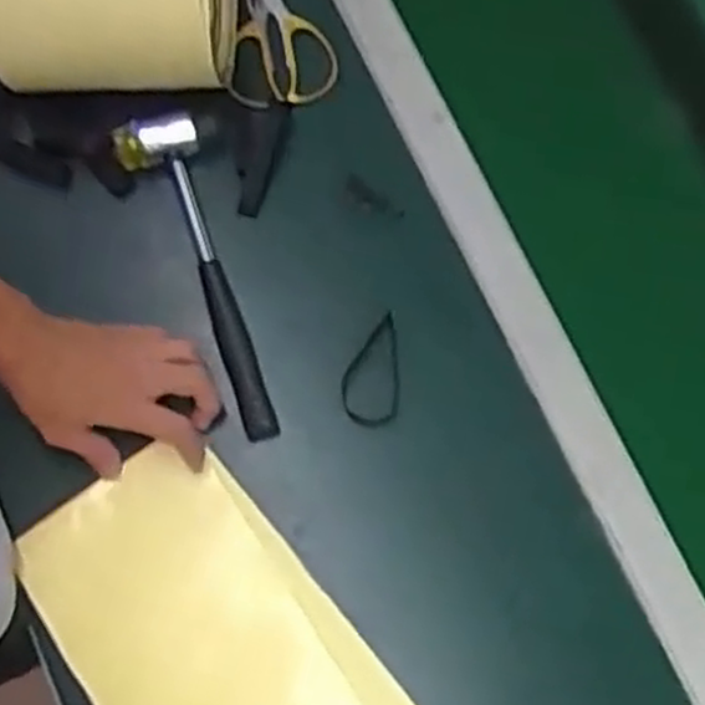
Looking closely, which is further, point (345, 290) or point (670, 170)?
point (670, 170)

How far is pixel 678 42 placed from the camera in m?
0.866

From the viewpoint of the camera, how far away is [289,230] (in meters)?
0.768

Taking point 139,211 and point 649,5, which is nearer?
point 139,211

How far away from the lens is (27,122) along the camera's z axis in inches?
29.94

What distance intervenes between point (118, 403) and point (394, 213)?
0.257m

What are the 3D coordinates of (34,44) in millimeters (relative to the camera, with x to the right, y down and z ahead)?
(-253, -244, 798)

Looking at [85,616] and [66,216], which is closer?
[85,616]

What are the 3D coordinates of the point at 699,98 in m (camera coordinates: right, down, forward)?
(0.302, -0.220, 0.870)

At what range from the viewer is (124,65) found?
0.798 m

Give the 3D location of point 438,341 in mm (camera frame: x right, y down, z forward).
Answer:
(65, -8, 744)

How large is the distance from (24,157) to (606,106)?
0.520 meters

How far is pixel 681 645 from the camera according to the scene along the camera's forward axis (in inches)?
26.61

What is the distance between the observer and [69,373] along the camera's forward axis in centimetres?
65.3

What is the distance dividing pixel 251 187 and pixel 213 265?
0.084 m

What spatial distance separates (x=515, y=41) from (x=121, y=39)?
40.0 cm

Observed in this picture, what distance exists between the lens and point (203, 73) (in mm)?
786

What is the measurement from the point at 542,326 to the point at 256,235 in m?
0.229

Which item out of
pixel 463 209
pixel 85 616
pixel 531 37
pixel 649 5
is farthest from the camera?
pixel 531 37

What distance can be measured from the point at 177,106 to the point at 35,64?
0.144 meters

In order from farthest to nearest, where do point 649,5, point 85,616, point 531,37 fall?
point 531,37, point 649,5, point 85,616

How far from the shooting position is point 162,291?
780 mm

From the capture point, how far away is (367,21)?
822 mm
